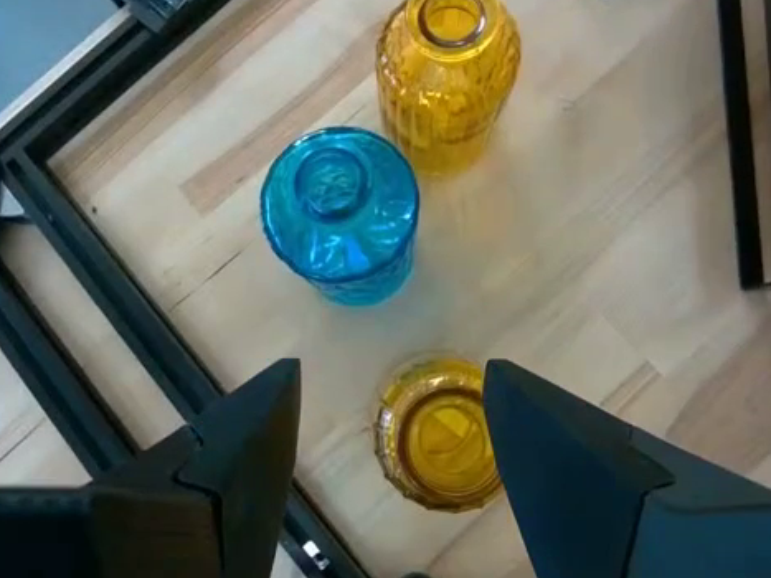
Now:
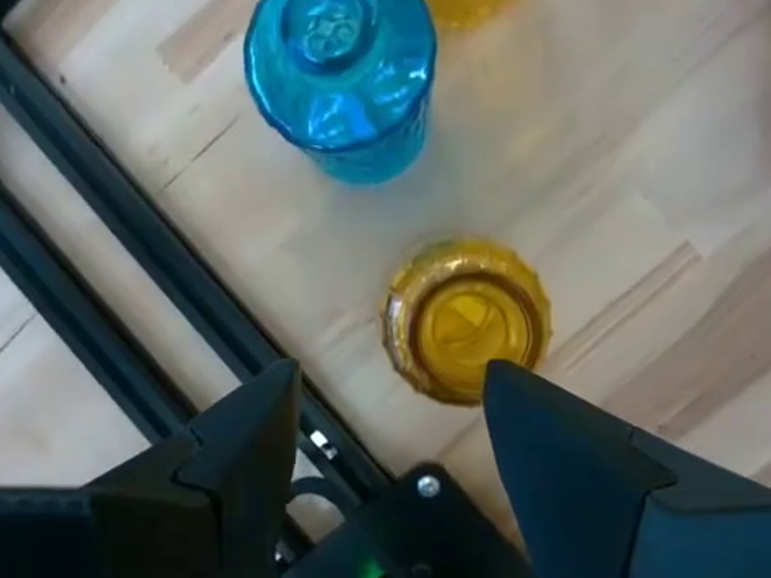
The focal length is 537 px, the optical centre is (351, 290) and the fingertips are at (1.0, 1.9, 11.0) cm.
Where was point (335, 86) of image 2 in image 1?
[336, 230]
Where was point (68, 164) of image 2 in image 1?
[93, 283]
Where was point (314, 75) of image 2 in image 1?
[319, 221]
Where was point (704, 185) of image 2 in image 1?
[656, 312]
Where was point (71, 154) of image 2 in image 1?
[97, 274]
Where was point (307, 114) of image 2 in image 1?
[310, 250]
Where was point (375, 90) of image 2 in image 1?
[369, 234]
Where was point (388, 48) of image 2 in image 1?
[380, 202]
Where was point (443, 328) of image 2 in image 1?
[429, 438]
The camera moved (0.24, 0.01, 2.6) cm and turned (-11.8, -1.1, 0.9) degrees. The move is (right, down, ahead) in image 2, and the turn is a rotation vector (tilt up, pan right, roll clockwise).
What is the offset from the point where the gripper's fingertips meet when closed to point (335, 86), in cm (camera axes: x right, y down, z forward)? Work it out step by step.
Same point in image 1: (336, 230)
Lens distortion: small
Without the rotation = (336, 230) rotated by (11.8, 1.1, -0.9) degrees = (344, 114)
Shift in y = 114 - 86 = 28 px
Pixels from centre = 114 - 290 = -176 px
Depth = (focal length * move down - pixels from centre * move ahead) / shift = (537 * 0.01 - (-176) * 2.6) / 28 = (5.37 - (-457.6)) / 28 = 462.97 / 28 = 16.5 cm
Right of the camera = (x - centre x) * depth / focal length = (335 - 351) * 16.5 / 537 = -0.5 cm
Down from the camera = (y - centre y) * depth / focal length = (86 - 290) * 16.5 / 537 = -6.3 cm
From the fingertips = (right, down, depth) - fingertips = (-0.5, -6.3, 16.5) - (1.0, 1.9, 11.0) = (-1.5, -8.2, 5.5) cm
Is that point where the fingertips would close? no
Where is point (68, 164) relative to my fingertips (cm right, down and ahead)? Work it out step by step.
Same point in image 1: (93, 283)
Lens distortion: small
Without the rotation = (93, 283) rotated by (11.8, 1.1, -0.9) degrees = (99, 175)
Shift in x = 99 - 68 = 31 px
Pixels from centre = 99 - 351 = -252 px
Depth = (focal length * move right - pixels from centre * move ahead) / shift = (537 * 0.24 - (-252) * 2.6) / 31 = (128.88 - (-655.2)) / 31 = 784.08 / 31 = 25.3 cm
Right of the camera: about -13.5 cm
Down from the camera: about -6.0 cm
From the fingertips = (right, down, depth) - fingertips = (-13.5, -6.0, 25.3) - (1.0, 1.9, 11.0) = (-14.5, -7.9, 14.3) cm
Is that point where the fingertips would close? no
